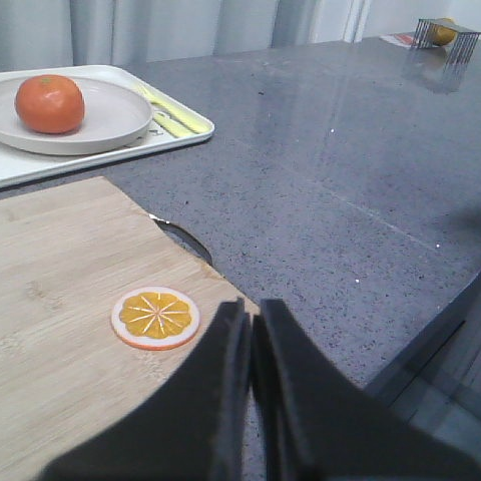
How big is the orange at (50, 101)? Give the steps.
Physical size: about 6.3 cm
Edges: (50, 74), (50, 132)
Size in the image = 132 - 74 = 58 px
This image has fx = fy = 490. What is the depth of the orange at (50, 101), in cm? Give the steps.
Distance from the camera = focal length * physical size / size in the image = 490 * 6.3 / 58 = 53.2 cm
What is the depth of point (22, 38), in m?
0.71
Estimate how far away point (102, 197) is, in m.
0.45
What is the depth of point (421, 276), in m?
0.45
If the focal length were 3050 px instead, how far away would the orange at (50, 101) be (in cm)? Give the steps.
Distance from the camera = focal length * physical size / size in the image = 3050 * 6.3 / 58 = 331.3 cm
